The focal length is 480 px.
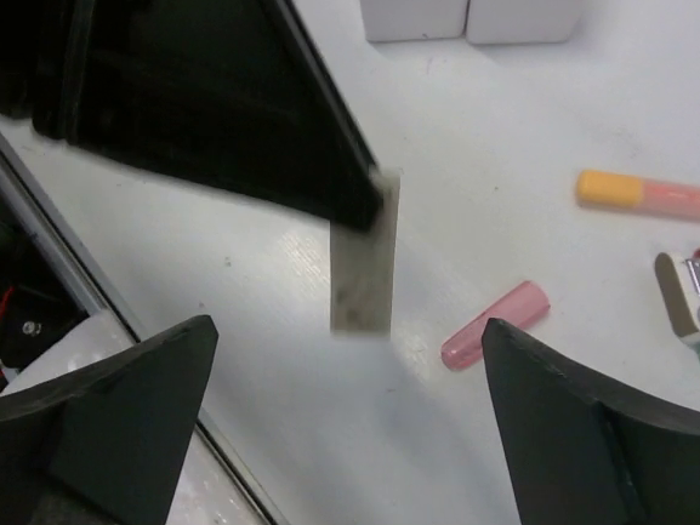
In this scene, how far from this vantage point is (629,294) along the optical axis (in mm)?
333

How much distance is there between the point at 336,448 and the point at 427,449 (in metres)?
0.062

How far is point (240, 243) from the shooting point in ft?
1.277

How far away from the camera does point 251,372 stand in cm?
35.1

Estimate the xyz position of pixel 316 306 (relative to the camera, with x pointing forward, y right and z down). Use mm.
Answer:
(362, -26, 33)

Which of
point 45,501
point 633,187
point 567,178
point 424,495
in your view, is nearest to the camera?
point 45,501

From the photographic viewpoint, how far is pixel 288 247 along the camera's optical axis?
0.382 metres

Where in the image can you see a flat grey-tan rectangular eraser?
(365,266)

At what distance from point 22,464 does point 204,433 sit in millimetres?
291

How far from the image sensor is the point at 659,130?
374 millimetres

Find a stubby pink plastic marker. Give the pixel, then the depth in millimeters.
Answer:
(523, 306), 333 millimeters

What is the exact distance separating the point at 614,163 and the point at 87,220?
0.441 meters

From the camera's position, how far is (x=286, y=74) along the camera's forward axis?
12.2 centimetres

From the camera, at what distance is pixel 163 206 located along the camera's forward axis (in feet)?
1.349

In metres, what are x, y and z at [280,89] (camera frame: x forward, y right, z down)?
(0.123, -0.018, -0.045)

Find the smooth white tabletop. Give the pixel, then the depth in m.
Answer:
(271, 382), 0.346 m

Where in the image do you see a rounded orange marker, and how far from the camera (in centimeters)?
(658, 198), 34.0 centimeters

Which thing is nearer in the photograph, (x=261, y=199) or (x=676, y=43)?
(x=261, y=199)

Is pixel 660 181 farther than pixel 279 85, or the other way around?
pixel 660 181

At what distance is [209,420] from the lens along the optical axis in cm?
34.3

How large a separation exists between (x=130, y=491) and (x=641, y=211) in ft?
1.240
